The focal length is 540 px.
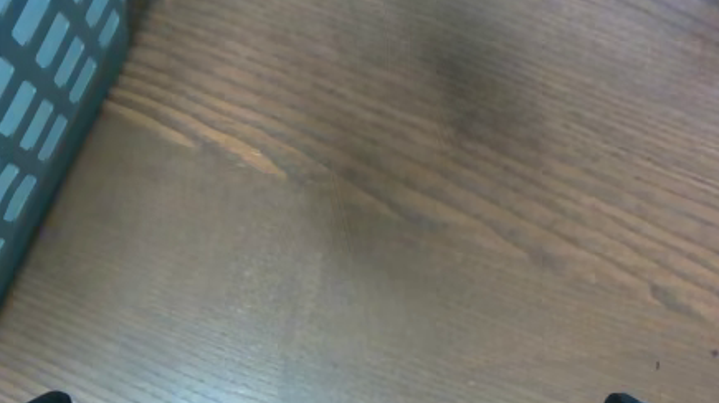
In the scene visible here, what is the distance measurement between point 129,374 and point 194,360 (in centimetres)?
3.9

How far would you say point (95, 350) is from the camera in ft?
1.019

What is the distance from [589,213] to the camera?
1.161ft

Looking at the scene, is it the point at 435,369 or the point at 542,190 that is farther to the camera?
the point at 542,190

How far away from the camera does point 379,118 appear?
1.176 feet

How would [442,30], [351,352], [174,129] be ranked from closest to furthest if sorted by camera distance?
[351,352], [174,129], [442,30]

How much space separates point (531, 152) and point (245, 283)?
20.4 cm

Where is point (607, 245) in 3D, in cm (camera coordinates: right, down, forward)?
(15.9, 2.9, 35.0)

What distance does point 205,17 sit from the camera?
0.366 meters

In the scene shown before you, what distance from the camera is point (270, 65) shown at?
1.186 feet

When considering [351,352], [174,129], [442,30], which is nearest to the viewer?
[351,352]

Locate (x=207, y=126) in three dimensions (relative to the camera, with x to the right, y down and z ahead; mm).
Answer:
(-99, -49, 348)

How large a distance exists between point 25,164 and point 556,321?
316mm

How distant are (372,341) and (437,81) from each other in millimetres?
176

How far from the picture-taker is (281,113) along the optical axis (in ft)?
1.162

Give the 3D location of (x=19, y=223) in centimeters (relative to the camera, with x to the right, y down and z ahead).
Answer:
(-18.8, 1.2, 28.7)

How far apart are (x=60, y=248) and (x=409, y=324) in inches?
8.71

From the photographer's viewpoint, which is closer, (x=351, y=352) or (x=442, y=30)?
(x=351, y=352)

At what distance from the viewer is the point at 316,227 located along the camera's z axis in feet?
1.110

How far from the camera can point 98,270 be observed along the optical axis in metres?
0.322

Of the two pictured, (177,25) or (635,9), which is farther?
(635,9)

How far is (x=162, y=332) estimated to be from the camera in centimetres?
31.6

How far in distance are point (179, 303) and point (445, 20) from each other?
0.258 meters
